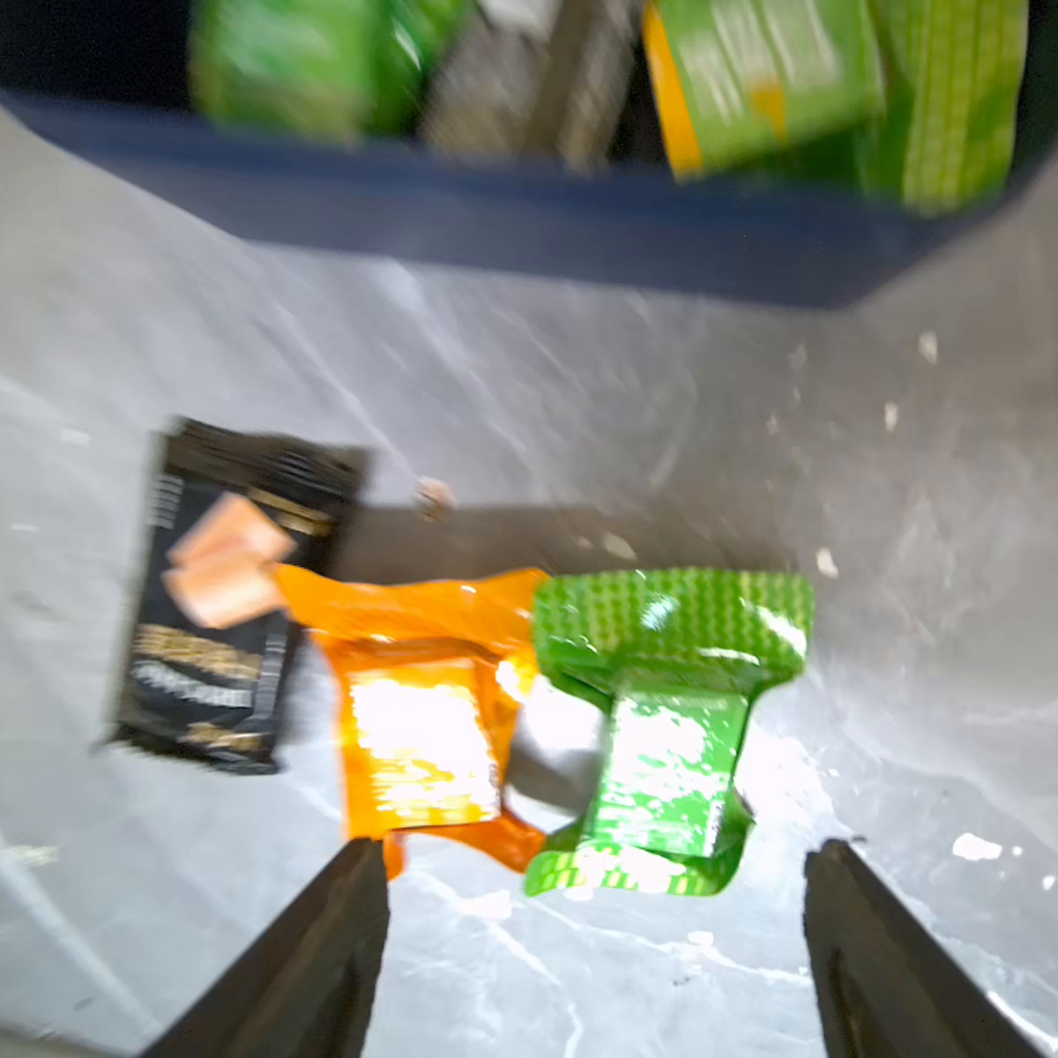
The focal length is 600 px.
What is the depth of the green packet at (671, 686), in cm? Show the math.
Physical span: about 7.8 cm
Edges: (666, 891), (674, 570)
Apparent span = sqrt((674 - 666)^2 + (891 - 570)^2) = 321 px
Depth = focal length * physical span / apparent span = 600 * 7.8 / 321 = 14.6 cm
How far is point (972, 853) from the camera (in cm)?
16.4
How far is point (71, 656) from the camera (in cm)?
17.3
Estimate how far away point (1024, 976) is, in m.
0.17
